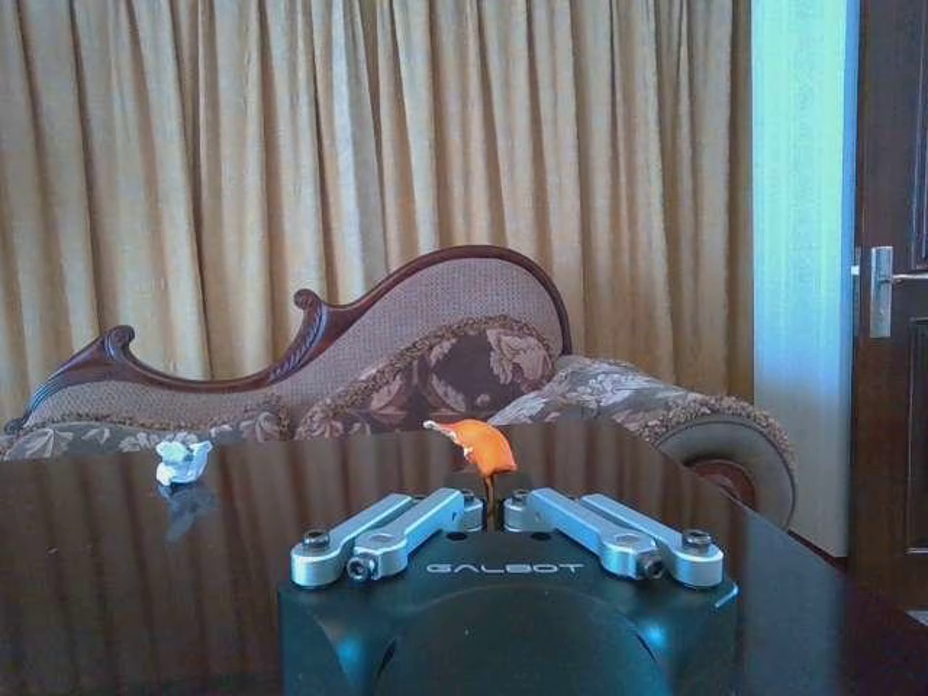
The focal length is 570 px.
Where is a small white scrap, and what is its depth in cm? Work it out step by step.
Pixel: (181, 464)
Endpoints: (160, 463), (206, 463)
Apparent size = 206 − 160 = 46 px
True size ≈ 3.5 cm
Depth = focal length × true size / apparent size = 570 × 3.5 / 46 = 43.4 cm
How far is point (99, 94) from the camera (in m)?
2.10
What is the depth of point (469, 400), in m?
1.48
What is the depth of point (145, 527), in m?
0.38
